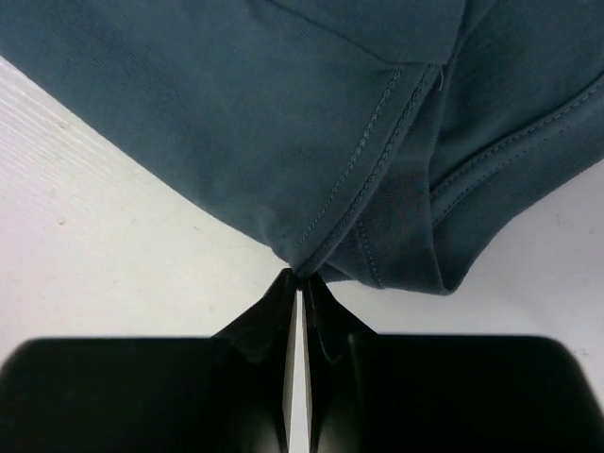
The point at (480, 44) is at a depth of 9.6 cm.
The point at (108, 25) appears at a camera distance of 9.5 cm.
The point at (142, 110) appears at a camera distance of 11.1 cm.
Relative to the camera, the point at (404, 25) sits at a depth of 8.9 cm.
Along the camera's viewing axis, the point at (118, 46) is 9.8 cm out.
